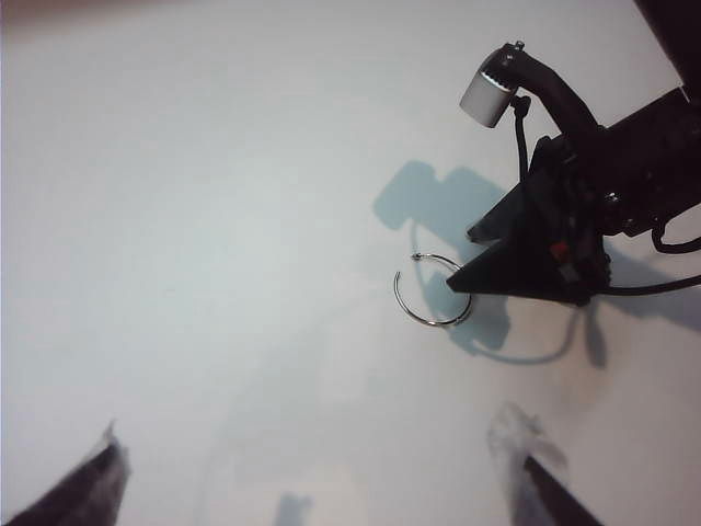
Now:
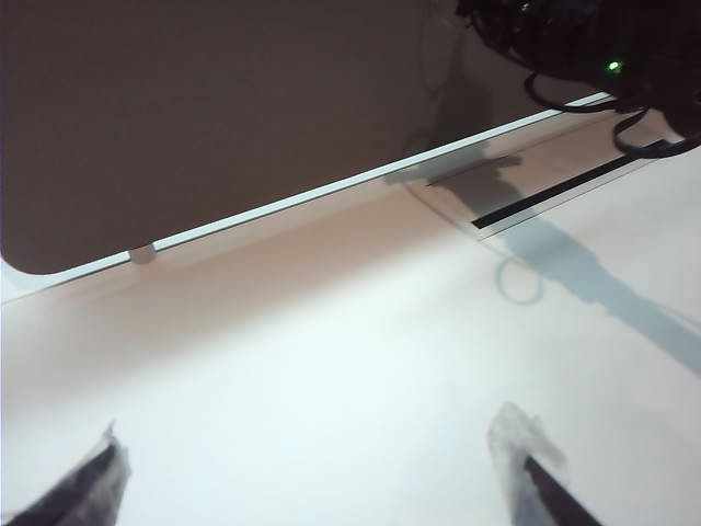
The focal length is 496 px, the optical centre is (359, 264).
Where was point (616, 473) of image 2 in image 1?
[379, 166]
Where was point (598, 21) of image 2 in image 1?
moved
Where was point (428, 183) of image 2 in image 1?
out of view
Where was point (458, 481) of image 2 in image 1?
[232, 169]
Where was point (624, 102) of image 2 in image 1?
moved
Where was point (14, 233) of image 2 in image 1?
out of view
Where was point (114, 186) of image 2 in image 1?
out of view
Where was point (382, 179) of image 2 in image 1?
out of view
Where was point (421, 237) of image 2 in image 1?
out of view
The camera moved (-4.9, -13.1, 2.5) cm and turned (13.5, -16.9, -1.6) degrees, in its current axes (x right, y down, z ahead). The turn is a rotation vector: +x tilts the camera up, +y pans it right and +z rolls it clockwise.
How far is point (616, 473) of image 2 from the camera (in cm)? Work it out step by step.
Same point in image 1: (379, 166)
Lens distortion: small
Without the rotation = (379, 166) rotated by (-13.5, 16.9, 1.6) degrees = (532, 286)
Parallax in y = 286 - 473 = -187 px
Pixels from centre = 286 - 264 = 22 px
Depth = (focal length · move down - pixels from centre · move ahead) / parallax = (496 · (-13.1) - 22 · 2.5) / (-187) = (-6497.6 - 55) / (-187) = -6552.6 / (-187) = 35.0 cm
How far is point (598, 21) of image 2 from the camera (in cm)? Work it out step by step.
Same point in image 1: it moved, so can't triangulate
Estimated depth ≈ 32.4 cm
